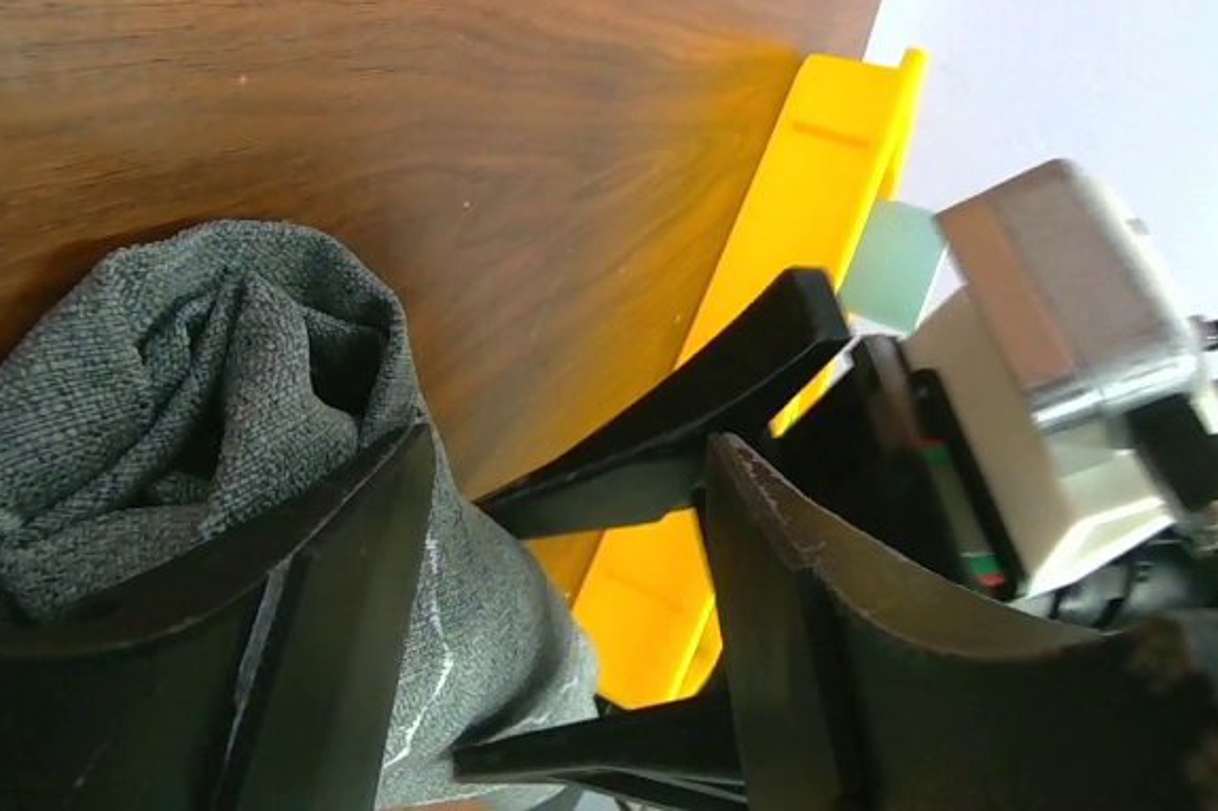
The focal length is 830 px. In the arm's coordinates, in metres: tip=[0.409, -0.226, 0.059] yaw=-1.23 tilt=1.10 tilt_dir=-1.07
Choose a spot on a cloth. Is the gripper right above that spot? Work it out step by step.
Cloth: pixel (227, 356)
Spot straight below the gripper: (349, 356)
Offset right in the image ~ -0.029 m
Offset up in the image ~ 0.029 m
Image right, in the arm's axes = (cos(yaw), sin(yaw)) = (cos(-1.23), sin(-1.23)) = (0.334, -0.942)
Image up, in the arm's axes = (-sin(yaw), cos(yaw)) = (0.942, 0.334)
Move = offset right * image right + offset up * image up = -0.029 * (0.334, -0.942) + 0.029 * (0.942, 0.334) = (0.018, 0.037) m
Goal = tip + move = (0.409, -0.226) + (0.018, 0.037) = (0.427, -0.189) m
Distance to move = sqrt(0.018**2 + 0.037**2) = 0.041 m
Lined up (within 0.02 m)? 0.041 >= 0.02, so no
